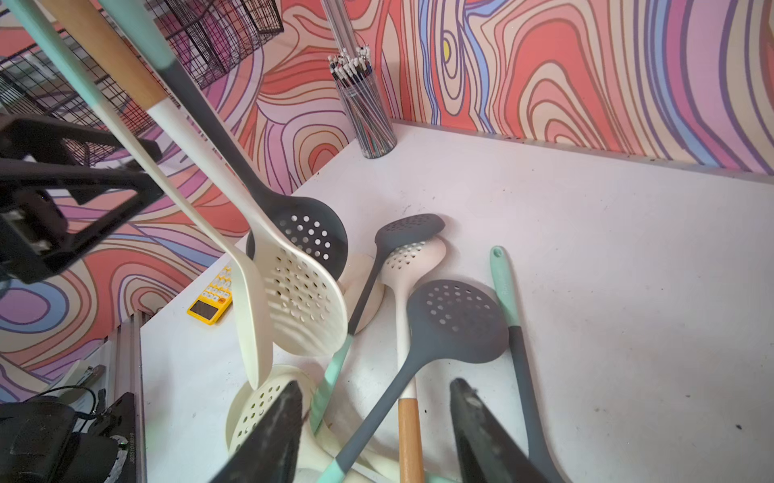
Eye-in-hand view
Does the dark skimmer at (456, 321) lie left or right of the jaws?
Confirmed: right.
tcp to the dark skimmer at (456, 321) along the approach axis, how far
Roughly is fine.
Close to 6 in.
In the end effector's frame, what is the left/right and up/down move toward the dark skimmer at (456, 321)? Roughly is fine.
It's 3 in right and 4 in down in the gripper's frame.
